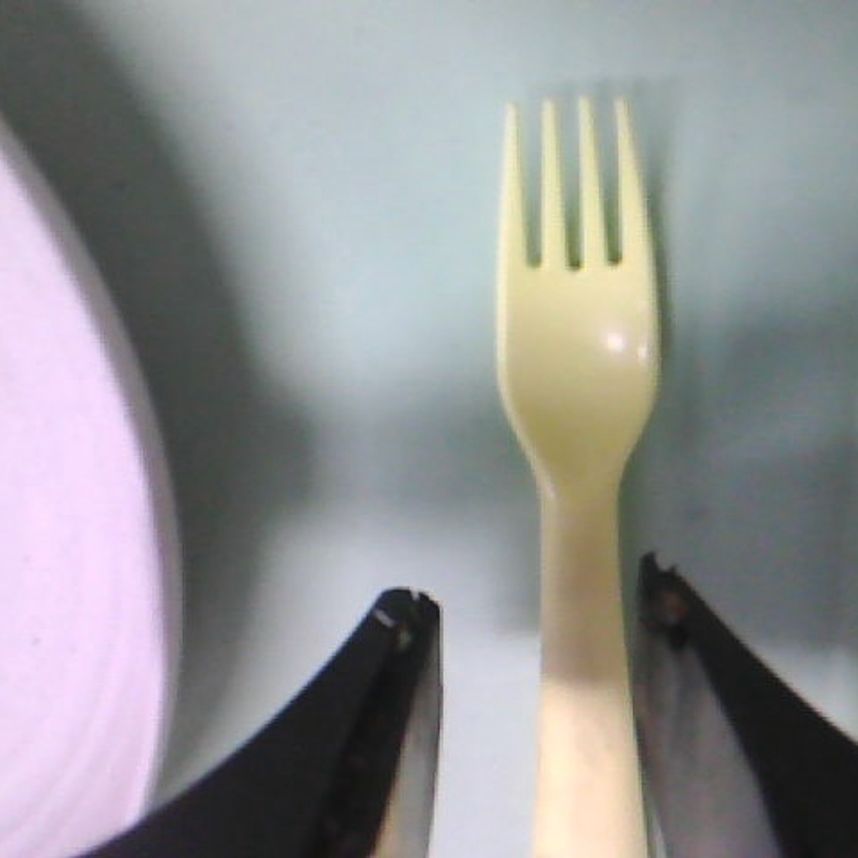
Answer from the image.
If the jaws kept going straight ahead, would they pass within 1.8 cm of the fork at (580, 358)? No
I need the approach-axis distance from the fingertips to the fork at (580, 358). 2.9 cm.
